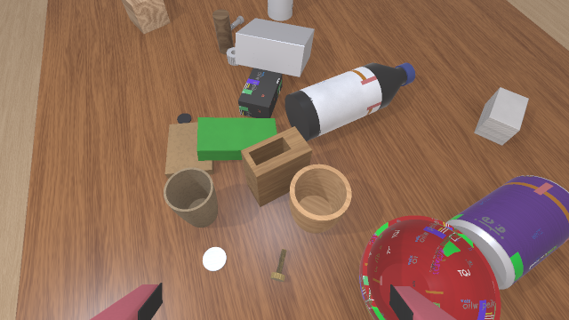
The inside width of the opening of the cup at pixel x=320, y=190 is 5.2 centimetres.
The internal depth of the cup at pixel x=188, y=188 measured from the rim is 6.0 centimetres.
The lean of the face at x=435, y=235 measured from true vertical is 13°.
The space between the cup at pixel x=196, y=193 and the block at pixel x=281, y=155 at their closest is 3.8 centimetres.
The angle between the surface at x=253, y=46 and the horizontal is 70°.
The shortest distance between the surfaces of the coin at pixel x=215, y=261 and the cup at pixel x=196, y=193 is 2.5 centimetres.
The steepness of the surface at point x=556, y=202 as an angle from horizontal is 2°.
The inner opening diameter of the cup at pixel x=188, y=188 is 4.3 centimetres.
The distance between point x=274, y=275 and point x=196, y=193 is 12.6 centimetres.
